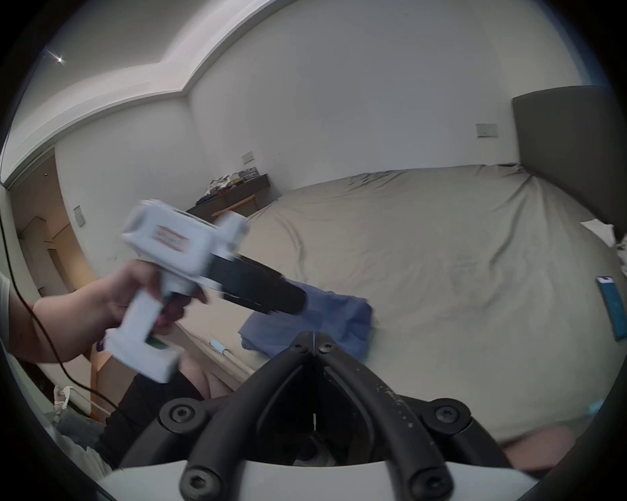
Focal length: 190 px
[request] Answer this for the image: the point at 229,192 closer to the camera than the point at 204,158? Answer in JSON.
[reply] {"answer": true}
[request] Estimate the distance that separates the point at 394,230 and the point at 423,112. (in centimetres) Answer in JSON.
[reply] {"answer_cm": 111.9}
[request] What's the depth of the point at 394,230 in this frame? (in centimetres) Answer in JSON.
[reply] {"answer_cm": 52.9}
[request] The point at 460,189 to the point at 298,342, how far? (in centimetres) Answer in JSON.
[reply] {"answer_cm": 91.8}
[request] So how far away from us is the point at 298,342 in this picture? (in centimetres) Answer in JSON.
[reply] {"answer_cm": 9.2}
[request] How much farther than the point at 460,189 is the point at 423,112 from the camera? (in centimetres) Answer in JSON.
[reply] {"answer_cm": 29.5}
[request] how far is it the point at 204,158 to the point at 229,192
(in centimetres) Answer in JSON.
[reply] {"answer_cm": 119.5}
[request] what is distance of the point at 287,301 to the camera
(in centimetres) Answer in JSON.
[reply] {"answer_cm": 20.6}
